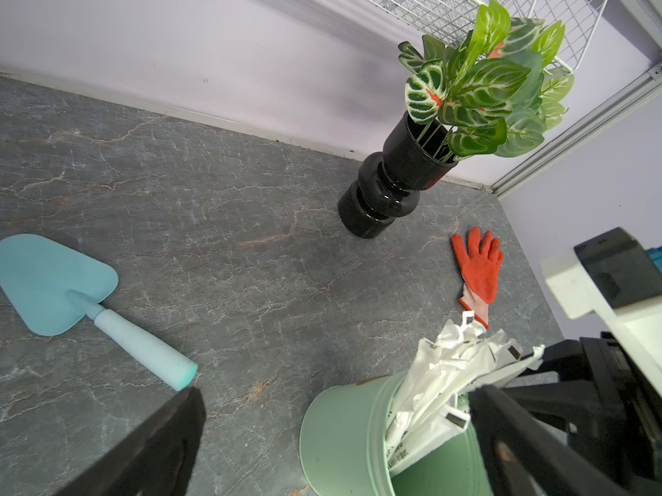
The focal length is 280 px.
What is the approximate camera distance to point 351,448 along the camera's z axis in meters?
0.217

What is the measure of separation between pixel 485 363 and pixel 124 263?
1.143ft

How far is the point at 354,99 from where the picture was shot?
480mm

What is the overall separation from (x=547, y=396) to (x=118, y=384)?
337mm

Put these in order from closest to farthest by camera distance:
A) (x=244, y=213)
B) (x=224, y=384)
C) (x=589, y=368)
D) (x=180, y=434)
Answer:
(x=180, y=434) → (x=589, y=368) → (x=224, y=384) → (x=244, y=213)

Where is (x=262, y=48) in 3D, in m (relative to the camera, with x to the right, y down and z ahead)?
(-0.096, -0.261, 0.387)

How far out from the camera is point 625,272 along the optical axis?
5.40 inches

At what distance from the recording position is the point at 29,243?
0.859ft

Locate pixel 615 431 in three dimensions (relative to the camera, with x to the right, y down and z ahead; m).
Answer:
(0.143, 0.087, 0.140)

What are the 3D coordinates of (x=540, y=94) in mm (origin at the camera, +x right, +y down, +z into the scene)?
(252, -173, 332)

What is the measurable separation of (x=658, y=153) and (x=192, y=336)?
0.879m

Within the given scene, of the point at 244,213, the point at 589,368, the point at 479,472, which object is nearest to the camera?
the point at 589,368

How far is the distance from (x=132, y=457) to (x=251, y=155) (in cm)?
42.7

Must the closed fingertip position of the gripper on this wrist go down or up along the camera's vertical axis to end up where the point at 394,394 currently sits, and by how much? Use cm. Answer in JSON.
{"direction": "down", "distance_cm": 4.8}

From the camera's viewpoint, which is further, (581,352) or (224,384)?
(224,384)

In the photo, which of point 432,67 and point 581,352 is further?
point 432,67

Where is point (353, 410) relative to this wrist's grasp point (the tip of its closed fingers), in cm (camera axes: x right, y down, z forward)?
(1.8, 7.8, 13.9)

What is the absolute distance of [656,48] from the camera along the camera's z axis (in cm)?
50.5

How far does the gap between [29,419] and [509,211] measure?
956 millimetres

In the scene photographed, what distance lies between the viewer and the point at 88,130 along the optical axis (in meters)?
0.345

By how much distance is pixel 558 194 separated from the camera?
0.686 meters

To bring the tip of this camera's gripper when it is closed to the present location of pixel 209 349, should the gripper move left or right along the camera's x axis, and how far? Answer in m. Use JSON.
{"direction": "left", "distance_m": 0.132}

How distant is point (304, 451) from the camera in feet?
0.960

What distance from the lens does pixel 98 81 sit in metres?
0.377

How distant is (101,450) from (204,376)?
8.9 cm

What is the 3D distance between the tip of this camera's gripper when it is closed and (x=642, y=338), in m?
0.157
